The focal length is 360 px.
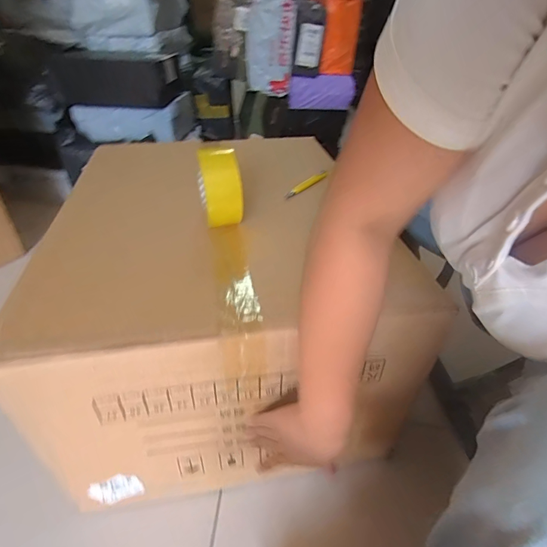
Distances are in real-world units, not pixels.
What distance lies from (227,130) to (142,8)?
477mm

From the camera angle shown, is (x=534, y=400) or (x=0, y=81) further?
(x=0, y=81)

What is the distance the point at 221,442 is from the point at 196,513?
237 millimetres

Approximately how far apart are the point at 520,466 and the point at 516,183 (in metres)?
0.152

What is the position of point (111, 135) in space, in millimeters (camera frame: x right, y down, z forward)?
(-536, -457, 1194)

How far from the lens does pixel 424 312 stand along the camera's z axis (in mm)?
423

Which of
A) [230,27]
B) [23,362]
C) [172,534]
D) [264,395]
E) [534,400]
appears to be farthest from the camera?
[230,27]

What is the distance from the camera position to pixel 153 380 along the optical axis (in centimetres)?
40.6

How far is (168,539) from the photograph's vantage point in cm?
60.5

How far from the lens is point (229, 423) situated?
472 millimetres

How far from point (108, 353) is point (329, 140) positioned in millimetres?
1454

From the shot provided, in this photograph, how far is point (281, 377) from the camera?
1.443 ft

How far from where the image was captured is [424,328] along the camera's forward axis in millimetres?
439

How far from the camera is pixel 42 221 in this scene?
4.085 feet

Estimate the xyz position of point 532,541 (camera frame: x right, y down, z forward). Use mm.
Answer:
(111, 115, 155)

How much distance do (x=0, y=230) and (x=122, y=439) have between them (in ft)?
2.816

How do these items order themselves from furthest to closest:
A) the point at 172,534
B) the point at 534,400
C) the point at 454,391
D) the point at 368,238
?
the point at 454,391
the point at 172,534
the point at 368,238
the point at 534,400

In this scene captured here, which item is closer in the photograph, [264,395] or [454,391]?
[264,395]

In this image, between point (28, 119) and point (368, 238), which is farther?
point (28, 119)

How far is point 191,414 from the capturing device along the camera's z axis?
1.471 ft

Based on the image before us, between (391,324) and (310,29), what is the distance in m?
1.306

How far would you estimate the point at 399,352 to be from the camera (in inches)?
17.88

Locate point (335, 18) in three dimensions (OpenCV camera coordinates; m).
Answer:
(0.232, -0.948, 1.341)
